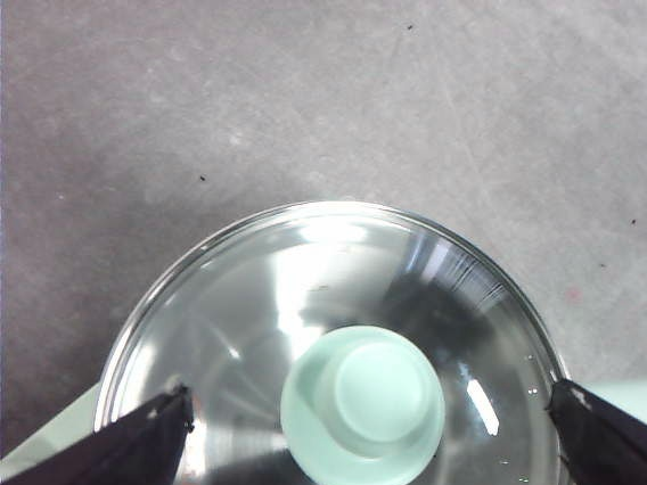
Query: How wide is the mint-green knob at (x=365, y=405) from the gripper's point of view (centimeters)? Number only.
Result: 4.7
